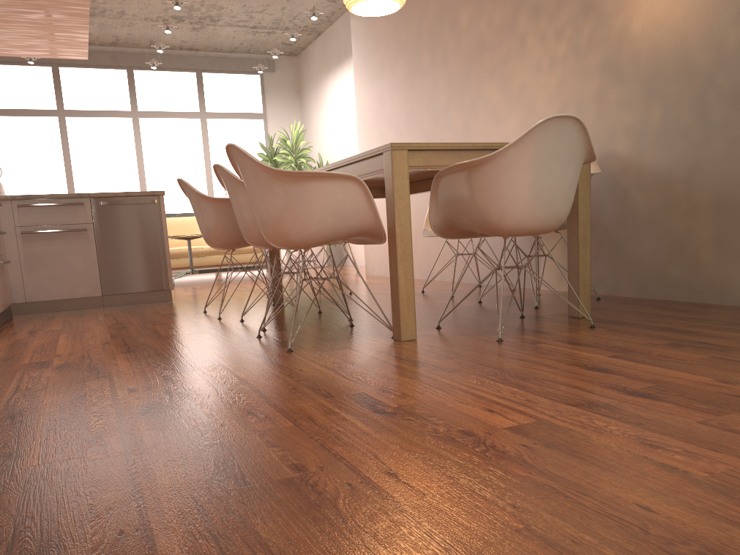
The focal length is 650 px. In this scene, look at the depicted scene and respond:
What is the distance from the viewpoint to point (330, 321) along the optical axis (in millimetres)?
3483

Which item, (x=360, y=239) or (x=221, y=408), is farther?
(x=360, y=239)

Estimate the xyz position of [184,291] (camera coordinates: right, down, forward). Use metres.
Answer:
(-1.86, 0.14, 6.46)

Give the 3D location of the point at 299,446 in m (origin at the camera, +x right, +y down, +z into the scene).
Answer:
(-0.16, 0.38, 1.41)

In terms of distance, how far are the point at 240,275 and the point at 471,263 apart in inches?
167

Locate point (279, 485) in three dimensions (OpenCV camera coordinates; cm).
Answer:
(-17, 39, 119)

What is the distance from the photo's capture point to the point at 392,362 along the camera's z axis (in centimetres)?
228

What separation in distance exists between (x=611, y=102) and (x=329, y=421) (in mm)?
3043

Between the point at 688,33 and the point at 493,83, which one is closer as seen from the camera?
the point at 688,33

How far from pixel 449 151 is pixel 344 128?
6870 mm

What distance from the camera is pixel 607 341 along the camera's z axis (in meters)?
2.45

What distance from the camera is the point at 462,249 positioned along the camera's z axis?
17.8 ft

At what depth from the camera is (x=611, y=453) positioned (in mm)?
1259

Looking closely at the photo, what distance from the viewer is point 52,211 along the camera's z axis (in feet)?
16.4

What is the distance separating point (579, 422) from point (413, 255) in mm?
4807

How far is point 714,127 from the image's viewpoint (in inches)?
129

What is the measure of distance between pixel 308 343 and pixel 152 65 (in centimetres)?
778

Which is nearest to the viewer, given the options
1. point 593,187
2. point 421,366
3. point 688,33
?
point 421,366

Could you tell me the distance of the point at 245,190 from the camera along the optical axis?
130 inches

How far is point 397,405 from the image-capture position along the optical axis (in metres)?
1.70

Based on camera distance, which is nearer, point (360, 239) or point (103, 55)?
point (360, 239)

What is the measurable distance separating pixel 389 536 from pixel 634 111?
133 inches

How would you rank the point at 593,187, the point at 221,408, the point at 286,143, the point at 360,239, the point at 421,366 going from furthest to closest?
the point at 286,143
the point at 593,187
the point at 360,239
the point at 421,366
the point at 221,408
